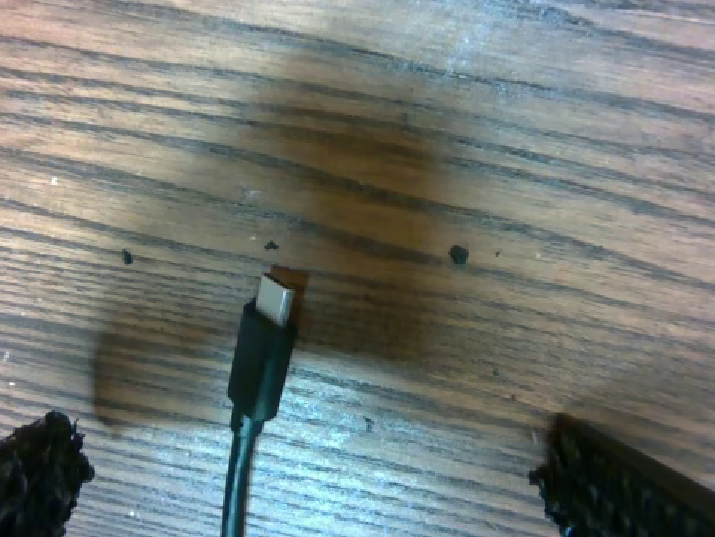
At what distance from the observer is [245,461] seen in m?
0.10

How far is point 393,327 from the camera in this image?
0.10 metres

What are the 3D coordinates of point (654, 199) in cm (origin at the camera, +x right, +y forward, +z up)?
(5.3, 8.9, 1.2)

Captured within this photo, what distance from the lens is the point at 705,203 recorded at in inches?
3.51

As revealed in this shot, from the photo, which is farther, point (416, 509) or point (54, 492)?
point (416, 509)

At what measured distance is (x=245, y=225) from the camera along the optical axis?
0.09 meters

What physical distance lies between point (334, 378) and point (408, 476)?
2.7 centimetres

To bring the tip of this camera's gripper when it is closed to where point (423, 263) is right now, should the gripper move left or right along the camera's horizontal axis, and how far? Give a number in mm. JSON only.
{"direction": "right", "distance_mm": 20}

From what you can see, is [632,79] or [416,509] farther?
[416,509]

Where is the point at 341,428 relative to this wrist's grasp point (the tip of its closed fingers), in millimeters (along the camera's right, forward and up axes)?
(4, 7, 1)

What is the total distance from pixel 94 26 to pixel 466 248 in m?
0.08

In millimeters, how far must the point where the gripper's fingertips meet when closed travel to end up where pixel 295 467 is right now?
15

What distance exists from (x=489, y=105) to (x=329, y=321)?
49 millimetres

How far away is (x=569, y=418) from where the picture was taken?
0.10 metres

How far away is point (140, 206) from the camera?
0.301 ft

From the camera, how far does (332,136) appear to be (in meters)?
0.09

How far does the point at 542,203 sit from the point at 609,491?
4.9 centimetres

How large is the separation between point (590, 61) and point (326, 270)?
0.06 m

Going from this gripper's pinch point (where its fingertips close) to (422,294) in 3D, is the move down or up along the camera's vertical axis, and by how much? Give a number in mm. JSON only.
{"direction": "up", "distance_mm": 29}

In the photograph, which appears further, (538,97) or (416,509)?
(416,509)

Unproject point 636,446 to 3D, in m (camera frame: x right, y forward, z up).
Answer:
(0.056, 0.101, -0.036)

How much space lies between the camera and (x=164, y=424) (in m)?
0.10

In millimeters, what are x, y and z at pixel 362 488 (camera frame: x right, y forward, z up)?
(1, 105, -48)

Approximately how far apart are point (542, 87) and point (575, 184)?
0.02 m

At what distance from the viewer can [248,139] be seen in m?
0.09
